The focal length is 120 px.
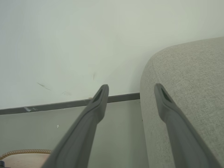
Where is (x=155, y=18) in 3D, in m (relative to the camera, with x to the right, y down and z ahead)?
(0.135, -0.202, 0.340)

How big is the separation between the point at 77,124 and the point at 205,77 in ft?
0.617

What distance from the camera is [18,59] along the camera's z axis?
49.3 centimetres

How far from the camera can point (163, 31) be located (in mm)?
364

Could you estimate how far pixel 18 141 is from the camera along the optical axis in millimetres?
593

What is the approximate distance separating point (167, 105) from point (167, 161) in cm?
11.3

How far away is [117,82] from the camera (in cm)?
53.3

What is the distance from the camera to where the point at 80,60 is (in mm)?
470

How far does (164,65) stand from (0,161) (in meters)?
0.547

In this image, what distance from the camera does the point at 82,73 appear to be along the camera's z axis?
51.4 cm

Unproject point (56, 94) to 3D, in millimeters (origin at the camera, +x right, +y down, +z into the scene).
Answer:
(-278, 56, 623)

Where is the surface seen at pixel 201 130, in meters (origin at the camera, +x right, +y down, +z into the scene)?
(0.102, 0.054, 0.119)

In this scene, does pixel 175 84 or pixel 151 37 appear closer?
pixel 175 84

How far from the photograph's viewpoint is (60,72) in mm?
520

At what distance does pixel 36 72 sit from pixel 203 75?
59.5 centimetres

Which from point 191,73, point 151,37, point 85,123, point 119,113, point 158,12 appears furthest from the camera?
point 119,113

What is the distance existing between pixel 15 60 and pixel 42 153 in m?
0.375

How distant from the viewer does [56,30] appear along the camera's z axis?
39.9 cm

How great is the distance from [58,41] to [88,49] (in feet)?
0.346

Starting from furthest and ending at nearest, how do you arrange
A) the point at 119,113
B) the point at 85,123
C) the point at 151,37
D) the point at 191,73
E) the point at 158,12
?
the point at 119,113, the point at 151,37, the point at 158,12, the point at 191,73, the point at 85,123

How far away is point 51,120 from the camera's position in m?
0.647

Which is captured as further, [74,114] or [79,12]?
[74,114]

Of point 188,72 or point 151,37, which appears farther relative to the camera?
point 151,37
